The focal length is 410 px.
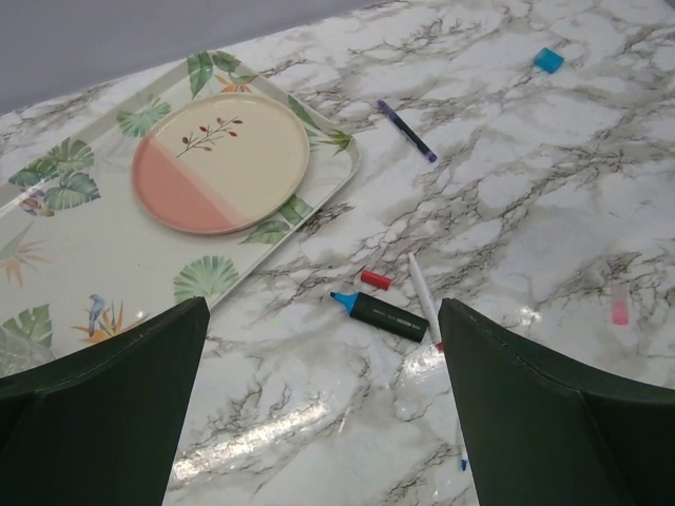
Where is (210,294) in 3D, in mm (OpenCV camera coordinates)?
(-134, 38, 425)

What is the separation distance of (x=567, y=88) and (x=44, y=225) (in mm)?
667

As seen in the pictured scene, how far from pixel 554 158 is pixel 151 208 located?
0.469m

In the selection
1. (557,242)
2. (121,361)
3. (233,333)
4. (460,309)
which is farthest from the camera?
(557,242)

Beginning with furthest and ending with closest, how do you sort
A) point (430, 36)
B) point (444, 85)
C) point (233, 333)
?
point (430, 36), point (444, 85), point (233, 333)

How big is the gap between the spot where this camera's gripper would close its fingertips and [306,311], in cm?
27.4

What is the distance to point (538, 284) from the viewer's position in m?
0.420

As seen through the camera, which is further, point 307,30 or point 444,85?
point 307,30

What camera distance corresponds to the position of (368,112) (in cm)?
53.0

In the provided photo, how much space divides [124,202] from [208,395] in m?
0.248

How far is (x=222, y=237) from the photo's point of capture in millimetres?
451

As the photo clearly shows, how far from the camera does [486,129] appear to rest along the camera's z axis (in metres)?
0.510

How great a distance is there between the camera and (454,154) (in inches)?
19.51

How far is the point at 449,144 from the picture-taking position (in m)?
0.502

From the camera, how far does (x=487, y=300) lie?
41.5 cm

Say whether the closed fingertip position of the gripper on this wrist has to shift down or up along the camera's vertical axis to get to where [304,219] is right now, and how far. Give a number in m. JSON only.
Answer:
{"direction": "up", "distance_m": 0.060}

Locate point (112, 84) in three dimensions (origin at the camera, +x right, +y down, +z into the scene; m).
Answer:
(-0.322, -0.244, 0.576)

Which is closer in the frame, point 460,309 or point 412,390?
point 460,309

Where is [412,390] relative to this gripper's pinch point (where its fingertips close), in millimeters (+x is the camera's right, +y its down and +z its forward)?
(73, 104, 232)

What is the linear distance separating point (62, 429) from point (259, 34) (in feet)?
2.130

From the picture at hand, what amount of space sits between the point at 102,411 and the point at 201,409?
0.326m

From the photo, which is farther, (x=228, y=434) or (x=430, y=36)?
(x=430, y=36)

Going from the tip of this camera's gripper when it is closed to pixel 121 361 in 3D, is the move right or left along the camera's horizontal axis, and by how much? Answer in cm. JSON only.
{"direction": "left", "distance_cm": 4.3}

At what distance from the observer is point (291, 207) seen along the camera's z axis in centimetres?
46.7

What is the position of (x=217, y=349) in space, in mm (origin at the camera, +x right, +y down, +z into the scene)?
(-121, 90, 406)

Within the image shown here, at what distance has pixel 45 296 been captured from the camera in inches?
17.01

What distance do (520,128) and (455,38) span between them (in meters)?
0.180
